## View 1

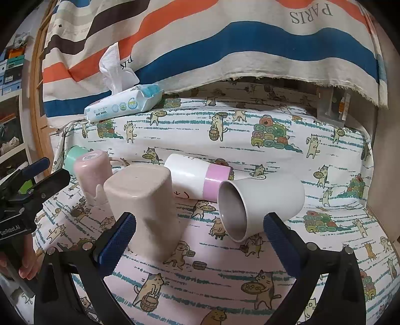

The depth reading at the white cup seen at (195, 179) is 0.24 m.
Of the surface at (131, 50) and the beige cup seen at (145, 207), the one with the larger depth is the surface at (131, 50).
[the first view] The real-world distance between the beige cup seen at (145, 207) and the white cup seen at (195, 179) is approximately 0.12 m.
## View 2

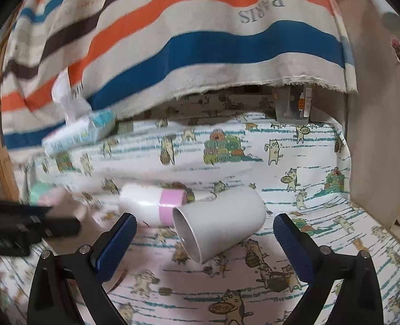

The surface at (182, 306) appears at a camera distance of 0.13 m.
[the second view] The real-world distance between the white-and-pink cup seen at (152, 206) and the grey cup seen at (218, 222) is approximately 0.12 m.
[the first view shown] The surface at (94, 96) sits 0.37 m from the camera.
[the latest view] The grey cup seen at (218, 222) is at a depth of 0.17 m.
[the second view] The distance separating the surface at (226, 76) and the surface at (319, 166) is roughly 0.27 m.
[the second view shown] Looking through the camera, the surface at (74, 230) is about 0.10 m away.
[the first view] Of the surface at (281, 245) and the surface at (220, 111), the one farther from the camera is the surface at (220, 111).
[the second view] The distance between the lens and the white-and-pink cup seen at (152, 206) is 0.24 m.
